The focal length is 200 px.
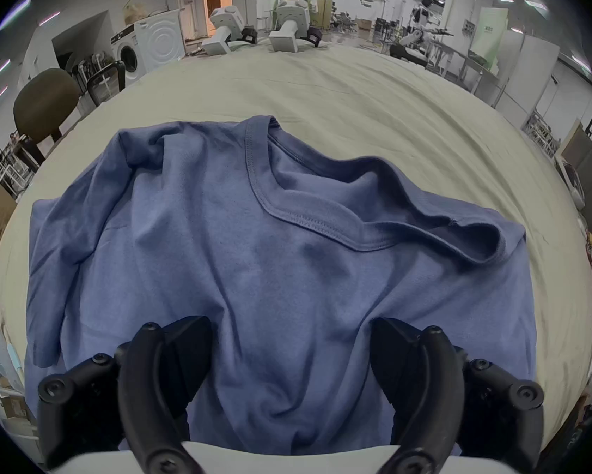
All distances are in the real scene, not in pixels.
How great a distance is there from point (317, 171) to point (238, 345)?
15.8cm

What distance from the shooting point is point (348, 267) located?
0.452 ft

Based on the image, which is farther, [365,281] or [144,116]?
[144,116]

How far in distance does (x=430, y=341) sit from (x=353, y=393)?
63 millimetres

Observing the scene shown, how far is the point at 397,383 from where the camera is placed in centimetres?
7.8

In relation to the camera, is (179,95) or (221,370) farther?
(179,95)

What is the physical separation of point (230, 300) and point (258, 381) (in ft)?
0.19

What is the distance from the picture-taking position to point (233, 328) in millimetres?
118

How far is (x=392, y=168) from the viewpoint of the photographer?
0.16m

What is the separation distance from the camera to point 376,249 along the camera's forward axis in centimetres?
14.8

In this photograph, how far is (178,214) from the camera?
13.7 centimetres

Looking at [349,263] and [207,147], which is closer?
[349,263]

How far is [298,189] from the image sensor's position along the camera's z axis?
6.47 inches

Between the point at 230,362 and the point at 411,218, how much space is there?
180 millimetres

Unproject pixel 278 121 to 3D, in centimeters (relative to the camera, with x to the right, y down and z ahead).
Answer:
(-1.7, -11.5, 17.8)

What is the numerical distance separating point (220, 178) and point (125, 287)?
12.6 centimetres

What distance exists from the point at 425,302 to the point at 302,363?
0.10 m

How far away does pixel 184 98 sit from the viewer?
0.22 metres

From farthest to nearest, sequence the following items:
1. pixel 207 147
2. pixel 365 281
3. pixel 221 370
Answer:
pixel 207 147 → pixel 365 281 → pixel 221 370

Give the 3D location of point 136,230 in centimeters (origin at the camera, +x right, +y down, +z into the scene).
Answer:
(-13.0, -0.4, 13.0)

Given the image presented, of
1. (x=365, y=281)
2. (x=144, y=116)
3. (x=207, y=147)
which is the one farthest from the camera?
(x=144, y=116)

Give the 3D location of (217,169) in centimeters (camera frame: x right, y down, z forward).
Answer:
(-7.3, -6.2, 17.0)

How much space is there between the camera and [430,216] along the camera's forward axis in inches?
5.98
